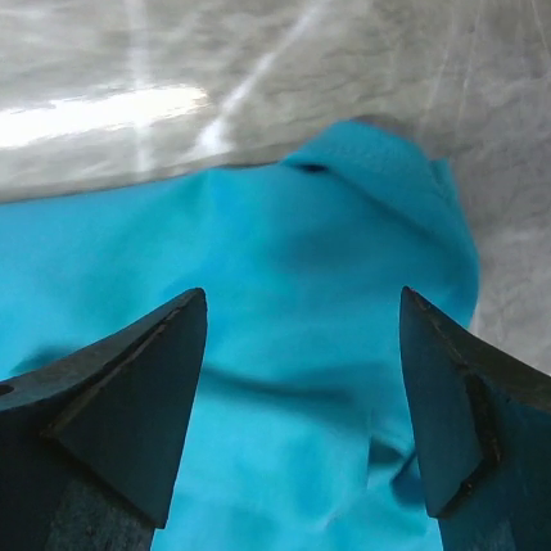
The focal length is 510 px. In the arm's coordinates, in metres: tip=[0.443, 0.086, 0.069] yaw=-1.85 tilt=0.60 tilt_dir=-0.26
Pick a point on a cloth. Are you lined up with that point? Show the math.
Cloth: pixel (303, 245)
Spot straight below the gripper: (306, 263)
Gap right in the picture ≈ -0.001 m
Gap up in the picture ≈ 0.006 m
Picture right, in the arm's axes = (cos(yaw), sin(yaw)) = (cos(-1.85), sin(-1.85)) = (-0.276, -0.961)
Picture up, in the arm's axes = (-sin(yaw), cos(yaw)) = (0.961, -0.276)
Move = gap right × picture right + gap up × picture up = -0.001 × (-0.276, -0.961) + 0.006 × (0.961, -0.276) = (0.006, -0.001) m
Target = tip + move = (0.443, 0.086) + (0.006, -0.001) = (0.449, 0.085) m
Length of the move = √(0.006² + (-0.001)²) = 0.006 m
Lined up (within 0.02 m)? 0.006 < 0.02, so yes
